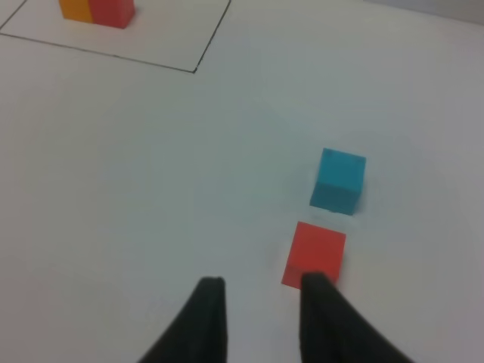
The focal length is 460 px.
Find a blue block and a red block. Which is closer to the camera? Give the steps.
Blue block: at (339, 179), depth ≈ 40.2 cm
Red block: at (315, 253), depth ≈ 35.7 cm
Compare the depths: 35.7 < 40.2
Answer: red block
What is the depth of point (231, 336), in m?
0.35
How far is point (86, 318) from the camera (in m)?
0.10
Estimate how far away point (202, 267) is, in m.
0.38
